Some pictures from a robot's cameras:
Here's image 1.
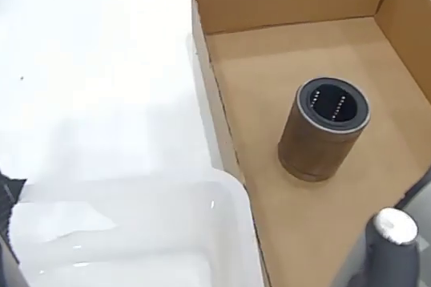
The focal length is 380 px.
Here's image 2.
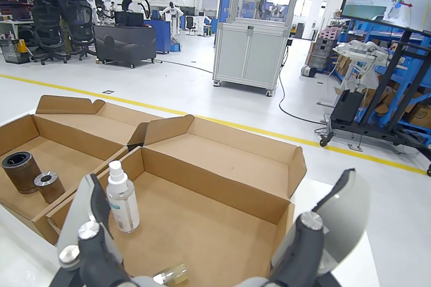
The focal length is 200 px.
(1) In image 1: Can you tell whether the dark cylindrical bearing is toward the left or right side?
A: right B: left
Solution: A
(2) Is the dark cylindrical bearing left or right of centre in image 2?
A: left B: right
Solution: A
